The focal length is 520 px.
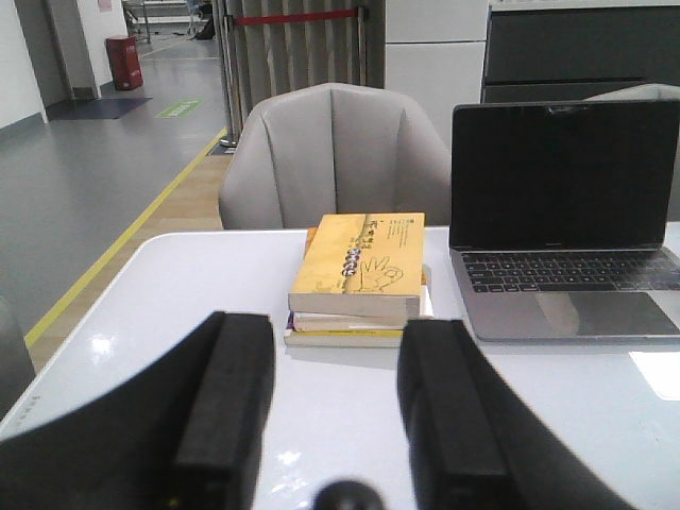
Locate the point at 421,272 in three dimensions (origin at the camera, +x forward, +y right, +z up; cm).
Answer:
(59.2, 9.2, -4.7)

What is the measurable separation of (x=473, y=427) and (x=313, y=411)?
0.451 m

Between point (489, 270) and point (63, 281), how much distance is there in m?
2.156

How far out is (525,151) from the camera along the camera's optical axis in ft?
2.362

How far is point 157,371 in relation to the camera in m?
0.087

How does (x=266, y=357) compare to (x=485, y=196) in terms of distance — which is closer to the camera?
(x=266, y=357)

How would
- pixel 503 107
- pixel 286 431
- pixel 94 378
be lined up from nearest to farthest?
1. pixel 286 431
2. pixel 94 378
3. pixel 503 107

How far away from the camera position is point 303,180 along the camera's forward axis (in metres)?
1.105

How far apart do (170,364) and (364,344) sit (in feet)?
1.668

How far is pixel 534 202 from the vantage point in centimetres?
74.0

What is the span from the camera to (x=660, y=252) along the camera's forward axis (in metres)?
0.733

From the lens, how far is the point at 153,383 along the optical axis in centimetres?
8.3

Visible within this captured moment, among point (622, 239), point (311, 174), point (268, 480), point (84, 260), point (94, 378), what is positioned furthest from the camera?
point (84, 260)

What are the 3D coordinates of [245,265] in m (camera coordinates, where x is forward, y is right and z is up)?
(0.763, -0.139, -0.050)

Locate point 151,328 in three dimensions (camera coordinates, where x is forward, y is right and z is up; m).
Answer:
(0.634, -0.229, -0.118)

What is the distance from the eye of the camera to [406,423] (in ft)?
0.333

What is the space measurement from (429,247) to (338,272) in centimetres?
23.0

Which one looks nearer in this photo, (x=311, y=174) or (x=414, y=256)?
(x=414, y=256)

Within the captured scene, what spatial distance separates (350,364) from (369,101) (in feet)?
2.215

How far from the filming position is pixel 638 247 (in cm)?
74.9

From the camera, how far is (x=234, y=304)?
67.5cm

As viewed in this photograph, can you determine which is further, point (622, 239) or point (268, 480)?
point (622, 239)

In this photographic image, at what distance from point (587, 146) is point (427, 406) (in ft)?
2.362
